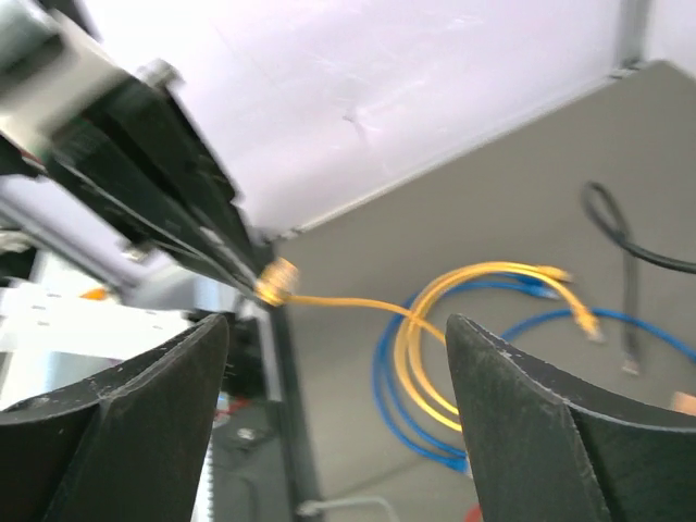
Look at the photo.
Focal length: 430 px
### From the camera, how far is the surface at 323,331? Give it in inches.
Approx. 25.0 inches

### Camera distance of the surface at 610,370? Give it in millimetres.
Approx. 461 millimetres

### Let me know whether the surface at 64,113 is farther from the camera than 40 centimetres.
No

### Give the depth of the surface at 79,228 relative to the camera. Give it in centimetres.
Approx. 73.5 centimetres

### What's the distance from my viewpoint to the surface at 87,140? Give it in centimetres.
Approx. 18.5 centimetres

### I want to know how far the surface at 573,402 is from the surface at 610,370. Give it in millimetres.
Approx. 468 millimetres

